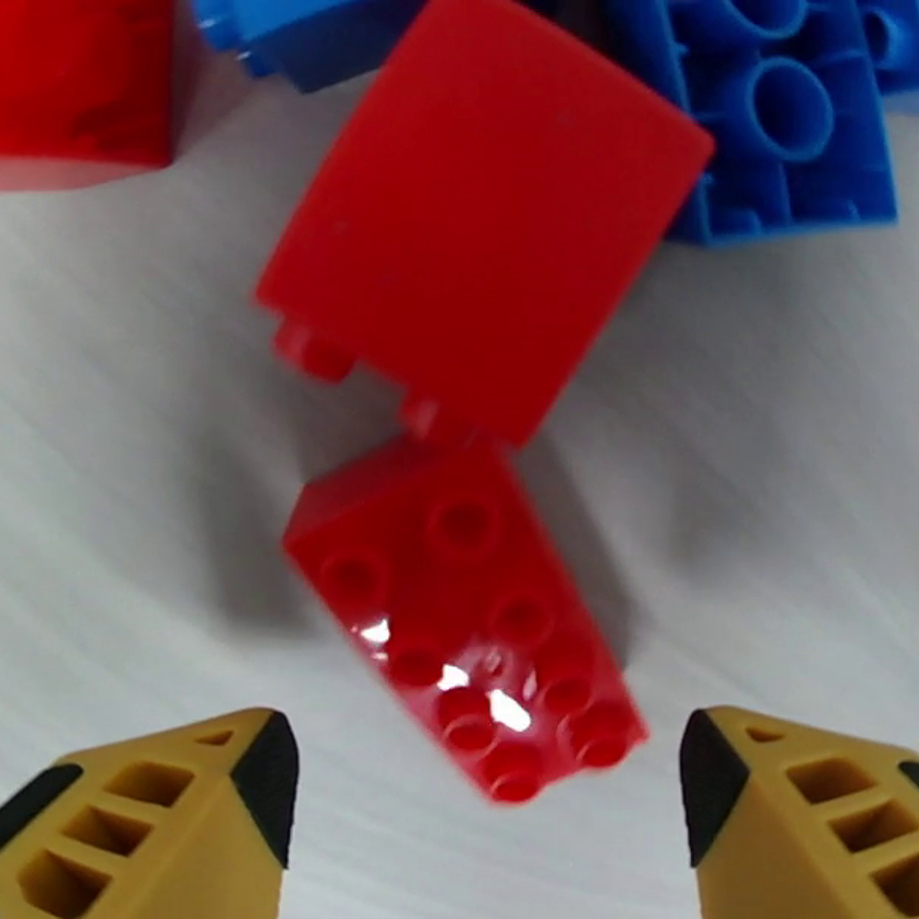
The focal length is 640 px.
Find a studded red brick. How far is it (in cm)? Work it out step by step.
Pixel: (464, 635)
Endpoints: (379, 670), (564, 568)
Size in pixels = sqrt((564 - 379)^2 + (670 - 568)^2) = 211 px
Real size ≈ 2.9 cm
Depth = focal length * real size / size in pixels = 640 * 2.9 / 211 = 8.8 cm
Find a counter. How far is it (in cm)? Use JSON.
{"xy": [827, 499], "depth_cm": 10.6}
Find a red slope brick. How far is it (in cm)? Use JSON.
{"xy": [479, 212], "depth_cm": 5.5}
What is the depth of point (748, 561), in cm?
10.8
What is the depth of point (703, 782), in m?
0.082
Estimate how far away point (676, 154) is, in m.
0.054
